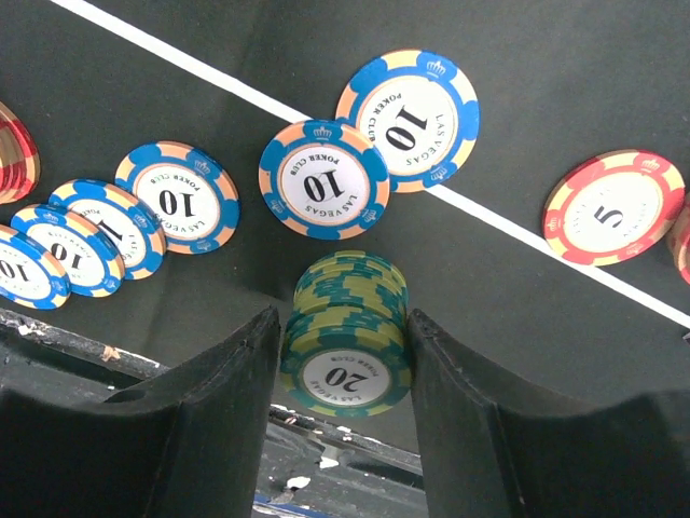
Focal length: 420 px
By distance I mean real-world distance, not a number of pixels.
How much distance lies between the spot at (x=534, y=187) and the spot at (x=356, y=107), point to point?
60 mm
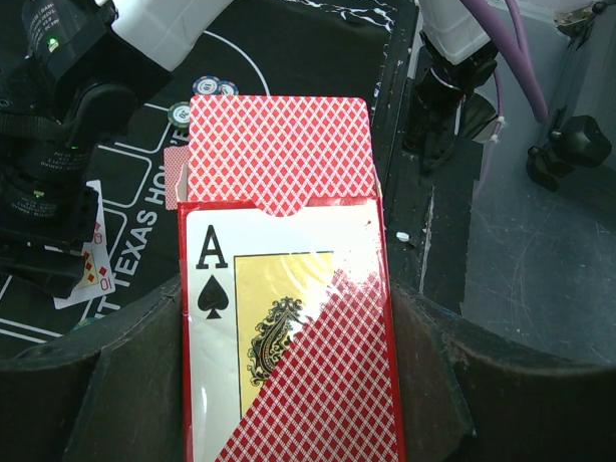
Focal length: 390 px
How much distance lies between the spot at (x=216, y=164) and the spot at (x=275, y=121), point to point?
26 mm
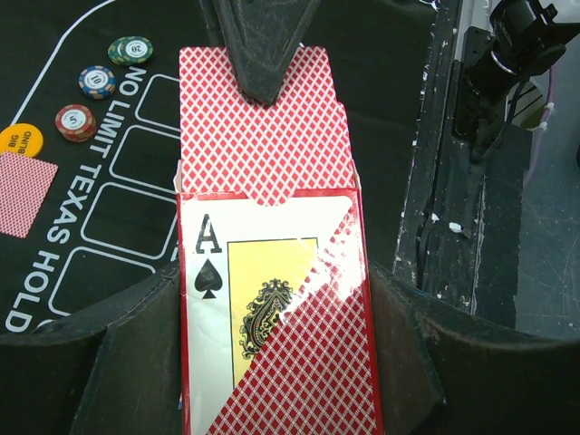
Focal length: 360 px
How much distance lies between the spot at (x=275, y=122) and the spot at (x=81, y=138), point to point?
364 mm
